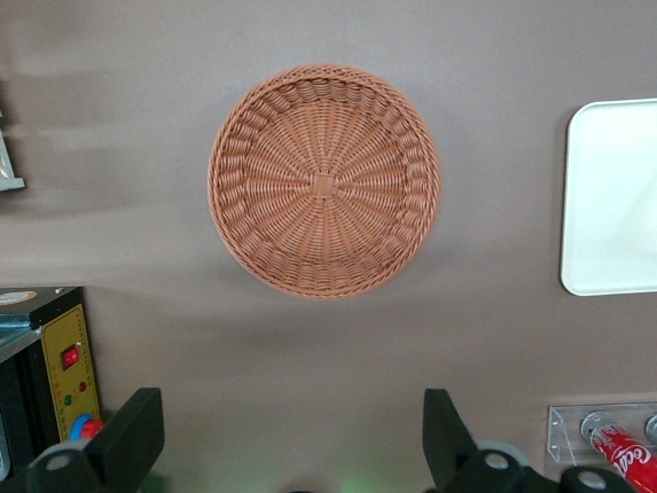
<question>Find the basket. Give the pixel, then the depth in cm.</question>
<answer><323, 182>, 59.8 centimetres</answer>
<question>Estimate the camera's range to the tray @ <618, 202>.</question>
<answer>61.0 centimetres</answer>
